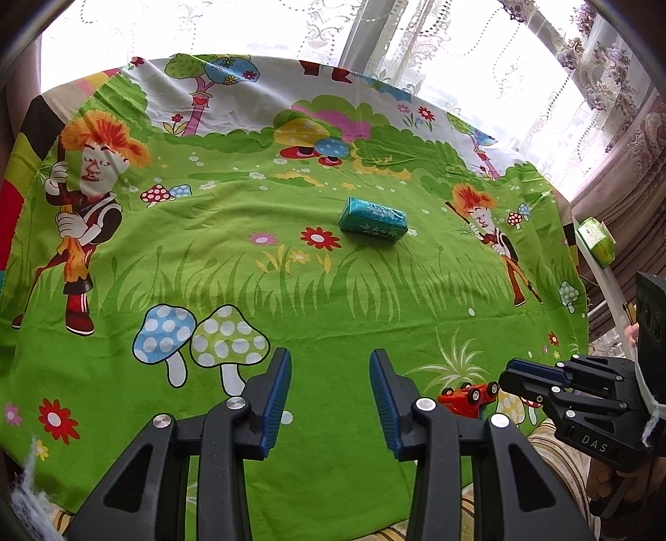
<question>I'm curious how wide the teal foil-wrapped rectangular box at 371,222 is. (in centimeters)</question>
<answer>3.6 cm.</answer>
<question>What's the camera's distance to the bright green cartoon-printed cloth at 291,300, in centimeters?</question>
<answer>21.0 cm.</answer>
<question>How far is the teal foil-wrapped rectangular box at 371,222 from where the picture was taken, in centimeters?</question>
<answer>26.0 cm.</answer>
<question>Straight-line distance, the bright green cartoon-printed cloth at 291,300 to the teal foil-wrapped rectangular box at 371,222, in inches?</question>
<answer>4.7 in.</answer>
